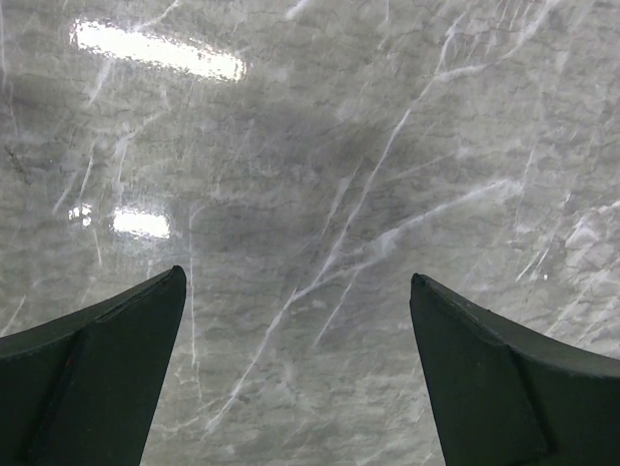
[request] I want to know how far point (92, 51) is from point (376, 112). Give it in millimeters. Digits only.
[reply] 139
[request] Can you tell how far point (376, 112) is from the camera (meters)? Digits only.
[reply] 0.209
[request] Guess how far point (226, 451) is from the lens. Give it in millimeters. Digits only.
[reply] 259
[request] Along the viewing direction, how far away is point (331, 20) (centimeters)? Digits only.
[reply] 19.1
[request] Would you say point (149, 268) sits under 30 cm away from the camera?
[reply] Yes
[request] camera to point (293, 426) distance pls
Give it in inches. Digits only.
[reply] 10.4
